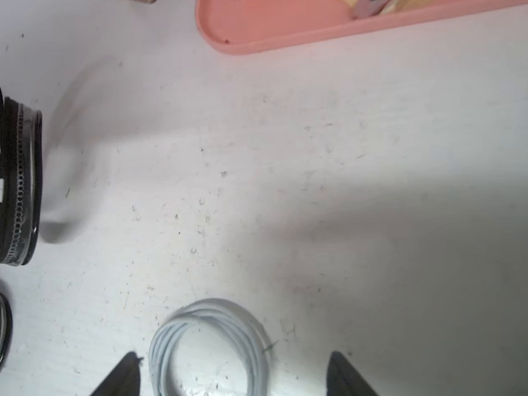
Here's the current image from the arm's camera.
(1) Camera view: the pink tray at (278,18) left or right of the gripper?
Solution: right
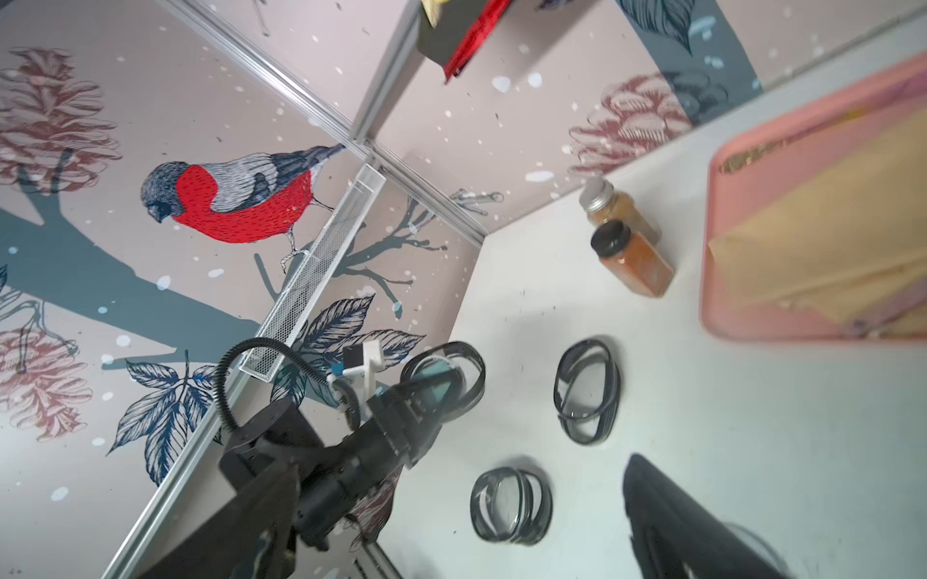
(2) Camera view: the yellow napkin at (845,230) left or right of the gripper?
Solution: right
